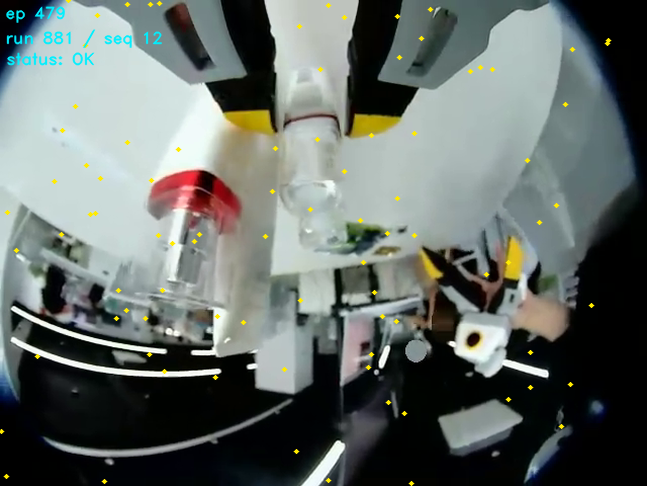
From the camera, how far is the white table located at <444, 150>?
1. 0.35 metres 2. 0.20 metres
2.
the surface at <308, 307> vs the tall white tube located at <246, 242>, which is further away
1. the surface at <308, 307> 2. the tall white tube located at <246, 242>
1.
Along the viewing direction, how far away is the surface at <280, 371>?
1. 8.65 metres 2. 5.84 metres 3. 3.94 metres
3.
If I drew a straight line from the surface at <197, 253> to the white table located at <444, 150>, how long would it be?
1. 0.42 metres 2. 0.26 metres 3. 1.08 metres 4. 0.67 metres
2.
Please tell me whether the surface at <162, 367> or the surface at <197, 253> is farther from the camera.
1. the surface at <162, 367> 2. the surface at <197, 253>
1.
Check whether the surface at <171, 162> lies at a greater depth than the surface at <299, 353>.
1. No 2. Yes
1.
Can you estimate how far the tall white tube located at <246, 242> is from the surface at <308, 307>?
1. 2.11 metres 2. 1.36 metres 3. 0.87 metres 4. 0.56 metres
1.
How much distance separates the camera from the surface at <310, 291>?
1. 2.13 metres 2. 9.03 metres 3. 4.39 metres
1.
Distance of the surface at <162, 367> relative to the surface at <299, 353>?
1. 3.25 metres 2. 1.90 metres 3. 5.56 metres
1.
